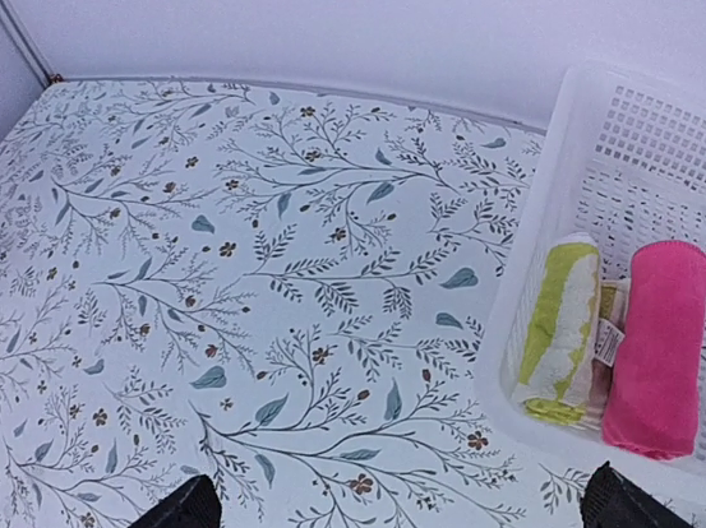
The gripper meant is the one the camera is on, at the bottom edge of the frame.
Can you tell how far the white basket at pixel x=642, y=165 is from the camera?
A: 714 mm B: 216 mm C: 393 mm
C
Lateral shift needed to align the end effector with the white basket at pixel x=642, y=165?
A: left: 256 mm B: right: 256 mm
B
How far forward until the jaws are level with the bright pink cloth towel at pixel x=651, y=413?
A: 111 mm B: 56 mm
A
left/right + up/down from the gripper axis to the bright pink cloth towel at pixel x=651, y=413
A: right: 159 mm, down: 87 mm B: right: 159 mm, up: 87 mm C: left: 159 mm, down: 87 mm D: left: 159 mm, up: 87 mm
A
